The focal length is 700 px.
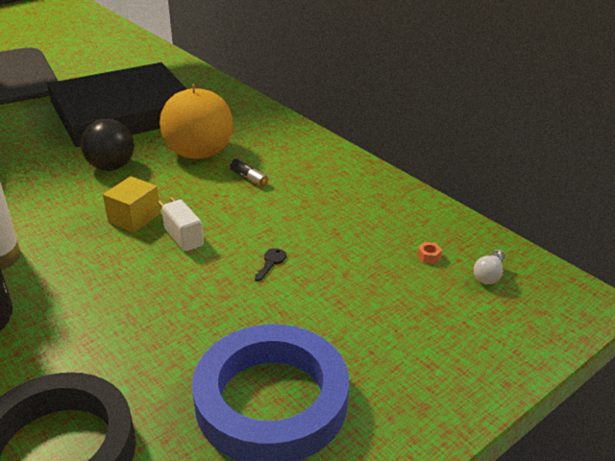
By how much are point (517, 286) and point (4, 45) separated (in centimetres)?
86.9

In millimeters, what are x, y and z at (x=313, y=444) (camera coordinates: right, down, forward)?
(4, 145, 471)

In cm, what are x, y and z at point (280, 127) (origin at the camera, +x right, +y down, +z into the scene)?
(-3.4, -12.9, 86.8)

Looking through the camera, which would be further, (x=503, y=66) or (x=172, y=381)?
(x=503, y=66)

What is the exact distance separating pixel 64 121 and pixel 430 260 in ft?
1.577

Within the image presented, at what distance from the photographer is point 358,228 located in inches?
27.34

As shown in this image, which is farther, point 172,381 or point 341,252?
point 341,252

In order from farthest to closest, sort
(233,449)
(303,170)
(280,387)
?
(303,170), (280,387), (233,449)

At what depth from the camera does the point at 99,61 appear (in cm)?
103.1

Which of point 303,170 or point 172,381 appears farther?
point 303,170

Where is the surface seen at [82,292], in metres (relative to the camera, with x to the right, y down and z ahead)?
(-0.198, 0.054, 0.612)

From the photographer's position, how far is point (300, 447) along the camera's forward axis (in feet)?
1.525

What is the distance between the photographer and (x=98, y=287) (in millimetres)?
617

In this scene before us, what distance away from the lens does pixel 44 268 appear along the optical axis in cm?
63.8

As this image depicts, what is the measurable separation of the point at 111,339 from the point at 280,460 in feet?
0.601

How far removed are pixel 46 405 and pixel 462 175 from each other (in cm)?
67.8

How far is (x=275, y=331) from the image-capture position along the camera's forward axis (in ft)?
1.772

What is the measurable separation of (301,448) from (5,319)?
0.272 meters

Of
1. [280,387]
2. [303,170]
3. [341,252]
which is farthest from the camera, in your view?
[303,170]

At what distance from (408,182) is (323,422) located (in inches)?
14.18

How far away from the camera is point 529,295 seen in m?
0.614

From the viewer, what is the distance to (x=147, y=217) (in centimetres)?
69.5

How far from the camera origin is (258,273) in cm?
63.1
